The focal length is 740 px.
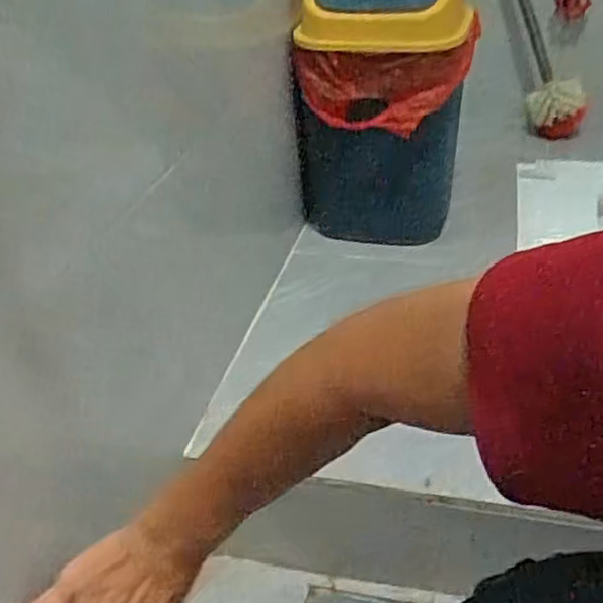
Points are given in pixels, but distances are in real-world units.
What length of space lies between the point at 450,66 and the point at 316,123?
0.590 feet

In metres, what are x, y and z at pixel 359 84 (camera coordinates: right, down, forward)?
(0.070, -0.264, 0.908)

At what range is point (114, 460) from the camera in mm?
511

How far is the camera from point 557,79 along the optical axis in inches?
51.12

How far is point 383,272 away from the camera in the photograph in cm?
101.3

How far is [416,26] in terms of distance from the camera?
0.866 m

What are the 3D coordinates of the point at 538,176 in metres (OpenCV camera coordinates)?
(0.377, -0.198, 1.184)

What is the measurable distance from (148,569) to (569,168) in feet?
3.220

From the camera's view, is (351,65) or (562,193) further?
(562,193)

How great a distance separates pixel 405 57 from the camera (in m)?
0.880

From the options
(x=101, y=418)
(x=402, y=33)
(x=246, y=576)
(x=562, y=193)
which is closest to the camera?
(x=101, y=418)

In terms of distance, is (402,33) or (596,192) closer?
(402,33)

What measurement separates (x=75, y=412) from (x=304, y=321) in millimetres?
480

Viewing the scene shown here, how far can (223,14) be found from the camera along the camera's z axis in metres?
1.012

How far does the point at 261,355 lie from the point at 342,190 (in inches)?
11.48

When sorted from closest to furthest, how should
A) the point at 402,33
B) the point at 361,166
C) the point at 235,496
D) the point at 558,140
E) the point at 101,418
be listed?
the point at 235,496
the point at 101,418
the point at 402,33
the point at 361,166
the point at 558,140

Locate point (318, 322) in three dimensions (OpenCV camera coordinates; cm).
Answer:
(2.2, 2.8, 95.1)

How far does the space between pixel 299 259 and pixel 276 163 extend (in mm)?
137

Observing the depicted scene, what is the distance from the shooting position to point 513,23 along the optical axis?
1.233m

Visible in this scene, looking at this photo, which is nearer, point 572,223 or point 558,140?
point 572,223

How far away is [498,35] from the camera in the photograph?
4.042 ft

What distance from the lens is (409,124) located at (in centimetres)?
91.0

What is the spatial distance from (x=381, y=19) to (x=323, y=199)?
10.55 inches
